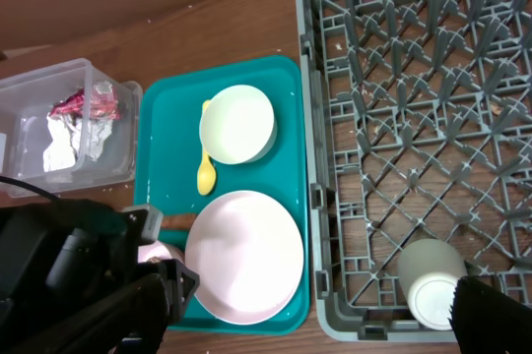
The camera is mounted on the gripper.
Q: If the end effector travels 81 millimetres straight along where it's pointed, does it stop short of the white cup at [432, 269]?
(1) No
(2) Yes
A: 2
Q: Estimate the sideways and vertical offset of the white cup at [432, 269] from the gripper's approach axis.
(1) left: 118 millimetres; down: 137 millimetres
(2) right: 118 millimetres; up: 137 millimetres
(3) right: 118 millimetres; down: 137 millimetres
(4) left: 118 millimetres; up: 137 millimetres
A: 3
